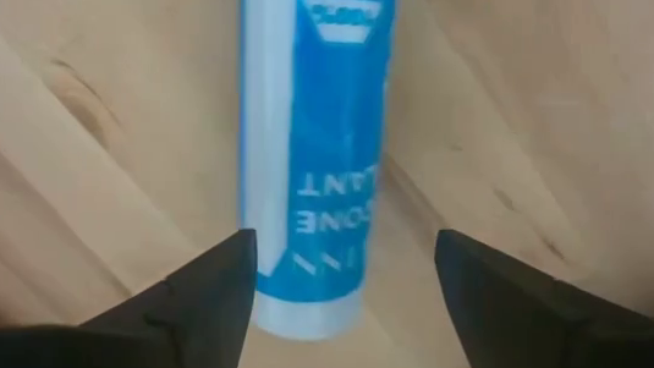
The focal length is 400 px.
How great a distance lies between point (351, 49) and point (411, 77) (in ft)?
0.165

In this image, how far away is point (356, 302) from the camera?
5.79 inches

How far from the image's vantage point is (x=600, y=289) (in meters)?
0.178

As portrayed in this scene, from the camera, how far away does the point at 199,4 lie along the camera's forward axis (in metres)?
0.148

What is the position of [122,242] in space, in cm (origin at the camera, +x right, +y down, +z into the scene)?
(-10.0, 2.9, 19.0)

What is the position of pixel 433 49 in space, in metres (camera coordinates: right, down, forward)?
(0.040, -0.050, 0.148)

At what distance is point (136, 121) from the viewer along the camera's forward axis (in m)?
0.167

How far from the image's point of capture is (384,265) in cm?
18.3

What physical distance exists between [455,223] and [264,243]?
0.088 meters

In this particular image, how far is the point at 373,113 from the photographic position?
4.77 inches

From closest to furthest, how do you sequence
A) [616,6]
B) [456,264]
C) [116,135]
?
1. [456,264]
2. [616,6]
3. [116,135]

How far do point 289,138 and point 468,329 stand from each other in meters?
0.068

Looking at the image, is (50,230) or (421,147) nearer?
(421,147)

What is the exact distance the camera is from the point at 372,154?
0.416ft

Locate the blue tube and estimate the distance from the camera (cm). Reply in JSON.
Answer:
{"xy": [319, 139], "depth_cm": 11.6}

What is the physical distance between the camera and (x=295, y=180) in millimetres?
120

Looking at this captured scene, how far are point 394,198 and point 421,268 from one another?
0.037 m

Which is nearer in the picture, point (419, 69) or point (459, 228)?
point (419, 69)
